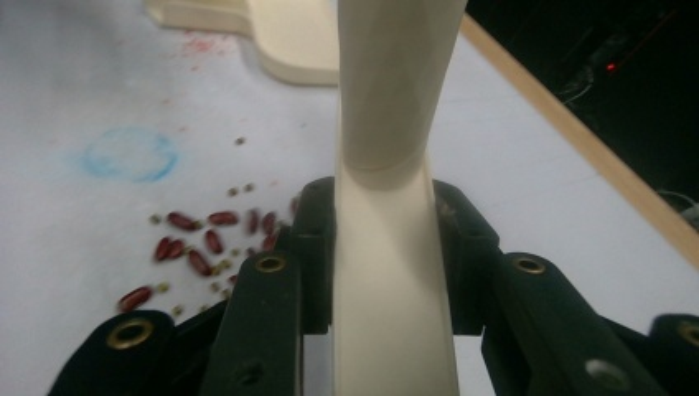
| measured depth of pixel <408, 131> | 0.094 m. |
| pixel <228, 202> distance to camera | 0.212 m. |
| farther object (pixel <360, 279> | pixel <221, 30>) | Pixel <221, 30>. |
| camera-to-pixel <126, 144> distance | 0.217 m. |
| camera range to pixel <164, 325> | 0.061 m. |
